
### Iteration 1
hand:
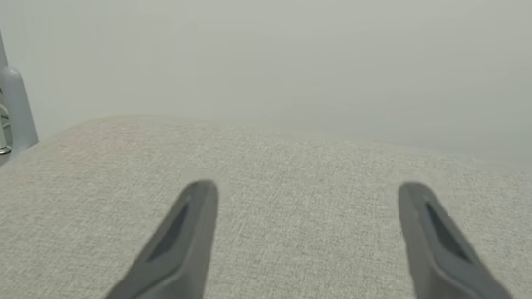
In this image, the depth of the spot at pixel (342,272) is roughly 26.0 centimeters.
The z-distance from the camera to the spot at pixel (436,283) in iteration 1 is 7.6 centimeters.

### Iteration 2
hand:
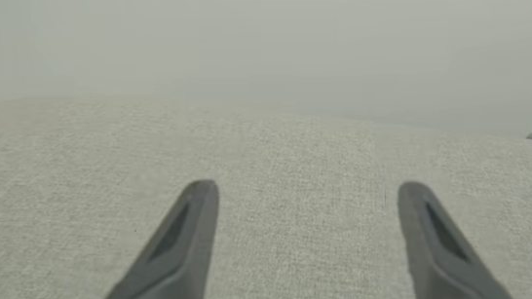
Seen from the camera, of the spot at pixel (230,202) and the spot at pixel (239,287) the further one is the spot at pixel (230,202).
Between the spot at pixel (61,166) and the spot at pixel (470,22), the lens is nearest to the spot at pixel (61,166).
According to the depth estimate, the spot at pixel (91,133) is 37.1 centimeters from the camera.
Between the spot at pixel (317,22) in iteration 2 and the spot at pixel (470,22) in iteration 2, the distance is 20.3 centimeters.
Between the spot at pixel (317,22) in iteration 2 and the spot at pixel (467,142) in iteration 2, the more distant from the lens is the spot at pixel (317,22) in iteration 2.

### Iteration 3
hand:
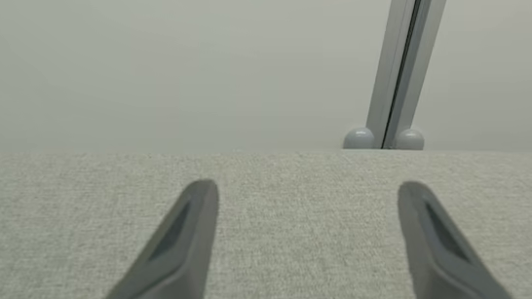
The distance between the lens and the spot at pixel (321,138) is 61.6 centimeters.
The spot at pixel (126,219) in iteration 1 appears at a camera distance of 31.0 centimeters.
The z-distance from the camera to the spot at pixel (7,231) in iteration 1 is 30.7 centimeters.
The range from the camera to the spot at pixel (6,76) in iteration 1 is 90.4 centimeters.
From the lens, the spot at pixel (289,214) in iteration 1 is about 31.0 centimeters away.
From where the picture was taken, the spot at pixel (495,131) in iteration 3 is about 63.8 centimeters away.
